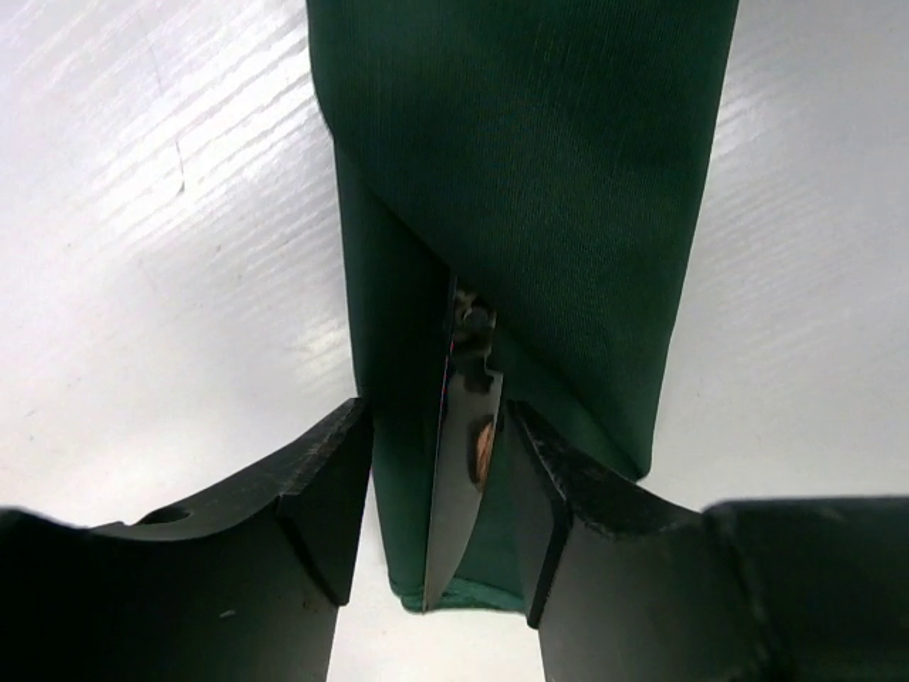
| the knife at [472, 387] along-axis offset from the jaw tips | 0.5 centimetres. |
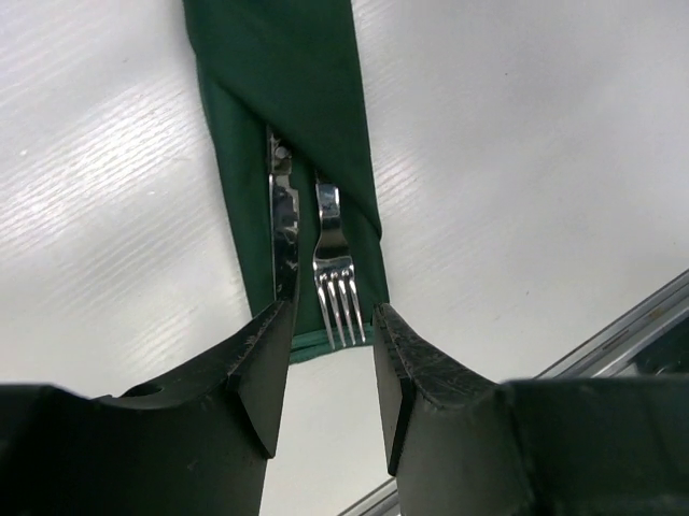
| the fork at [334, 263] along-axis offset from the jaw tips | 7.6 centimetres. |
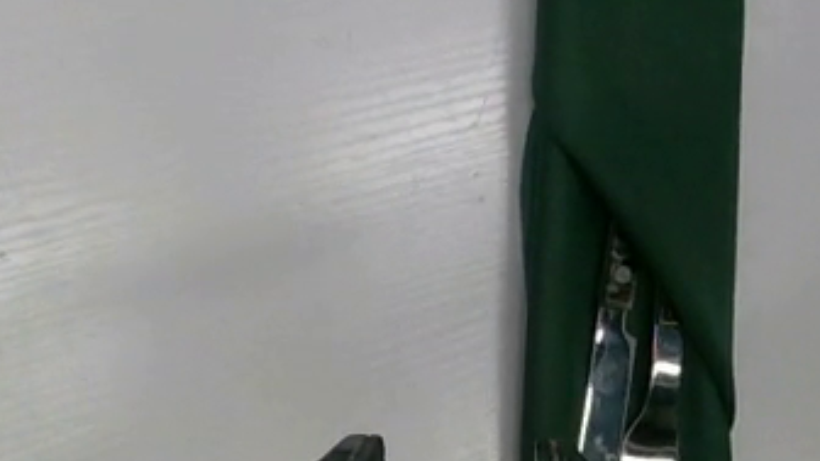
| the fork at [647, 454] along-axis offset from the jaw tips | 10.9 centimetres. |
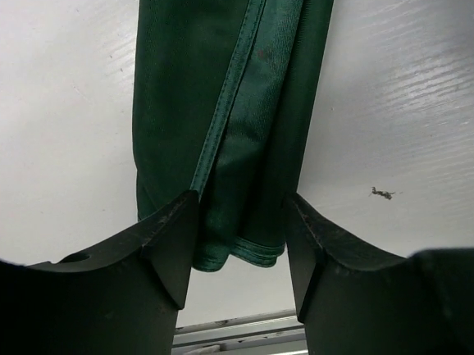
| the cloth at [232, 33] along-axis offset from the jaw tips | 5.4 centimetres. |
